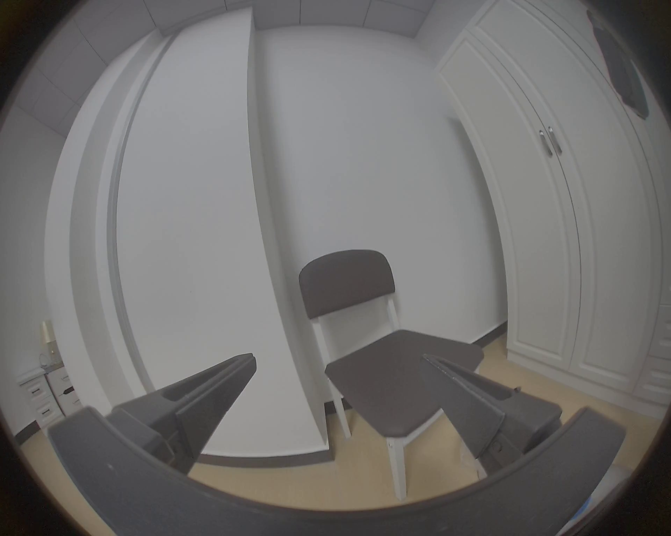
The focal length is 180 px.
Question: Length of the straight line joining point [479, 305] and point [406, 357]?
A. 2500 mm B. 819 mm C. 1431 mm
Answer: B

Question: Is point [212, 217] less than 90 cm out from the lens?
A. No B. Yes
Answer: B

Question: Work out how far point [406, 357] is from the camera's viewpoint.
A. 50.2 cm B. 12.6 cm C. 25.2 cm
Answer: A

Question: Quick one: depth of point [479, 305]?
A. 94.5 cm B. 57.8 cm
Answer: A

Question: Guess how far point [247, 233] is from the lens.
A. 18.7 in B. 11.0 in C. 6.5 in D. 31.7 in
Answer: A

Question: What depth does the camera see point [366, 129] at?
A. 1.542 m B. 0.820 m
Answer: B

